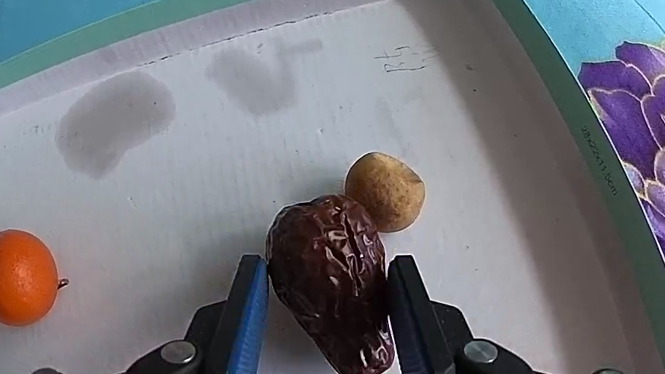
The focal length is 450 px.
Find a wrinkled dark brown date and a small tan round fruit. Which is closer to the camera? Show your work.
Wrinkled dark brown date: at (326, 256), depth: about 11.6 cm
Small tan round fruit: at (379, 180), depth: about 13.7 cm
Compare the depths: 11.6 < 13.7
Closer: wrinkled dark brown date
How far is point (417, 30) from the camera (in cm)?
19.1
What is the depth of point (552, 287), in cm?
13.6
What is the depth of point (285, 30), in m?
0.197
